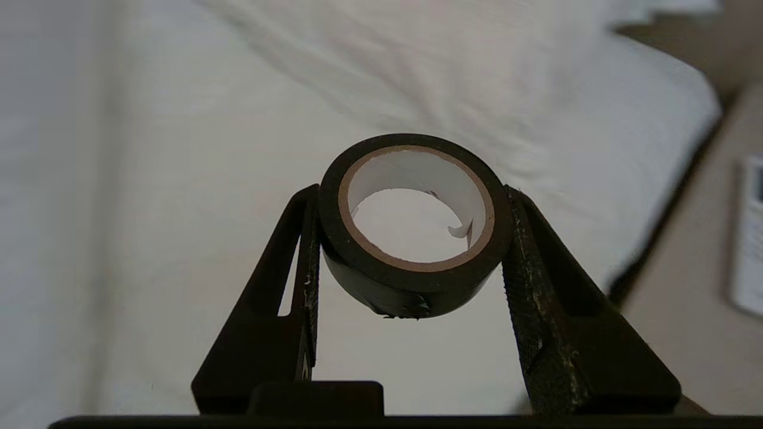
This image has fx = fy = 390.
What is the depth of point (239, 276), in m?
0.359
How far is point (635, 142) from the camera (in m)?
0.447
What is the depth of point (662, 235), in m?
0.441
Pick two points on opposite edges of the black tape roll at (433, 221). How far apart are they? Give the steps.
True size ≈ 5.0 cm
Edge pixels: (325, 239), (510, 209)
Apparent size = √((510 - 325)² + (239 - 209)²) = 187 px
